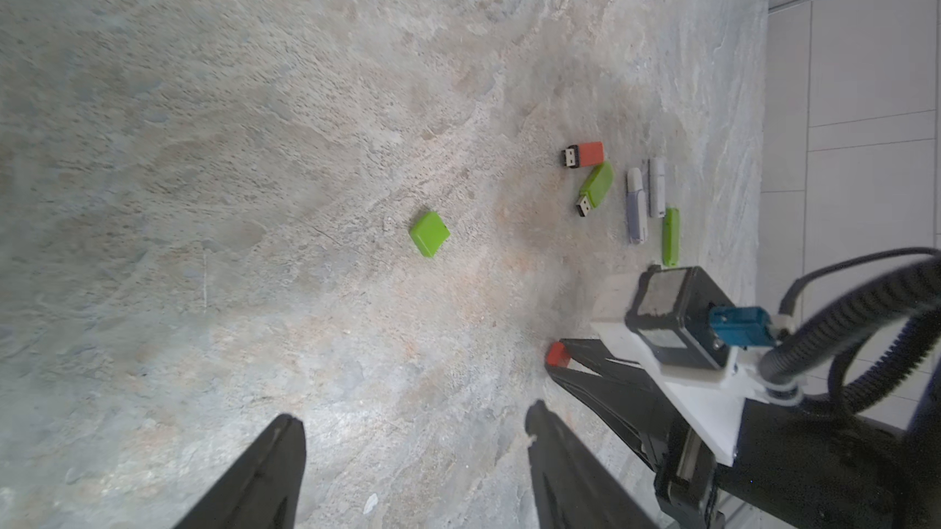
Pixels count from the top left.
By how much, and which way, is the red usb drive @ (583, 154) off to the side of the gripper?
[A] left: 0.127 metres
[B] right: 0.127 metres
B
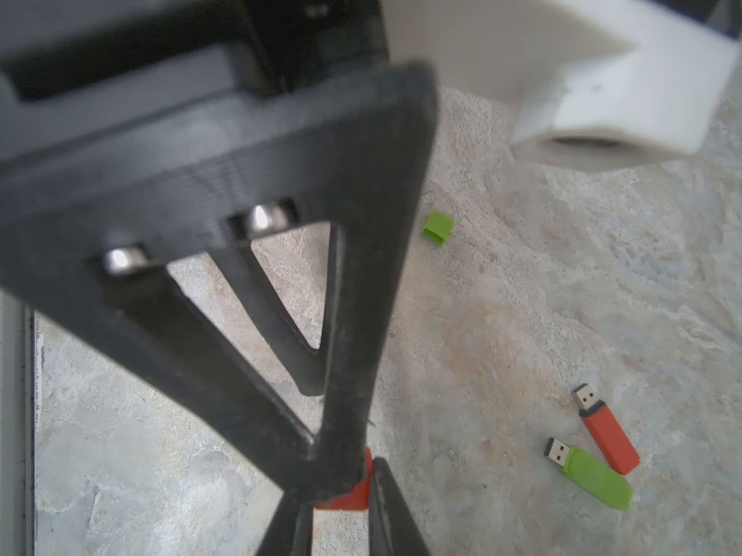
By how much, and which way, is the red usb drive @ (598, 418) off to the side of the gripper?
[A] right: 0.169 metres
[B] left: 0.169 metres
A
